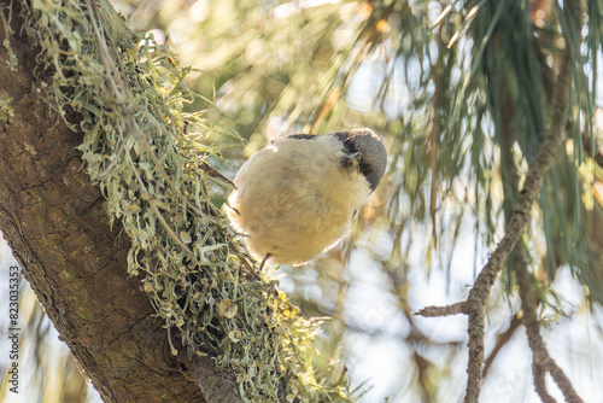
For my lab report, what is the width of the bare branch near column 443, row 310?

approximately 0.004 m

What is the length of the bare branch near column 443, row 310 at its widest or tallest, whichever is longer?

approximately 0.021 m

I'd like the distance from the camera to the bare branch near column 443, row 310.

approximately 0.448 m

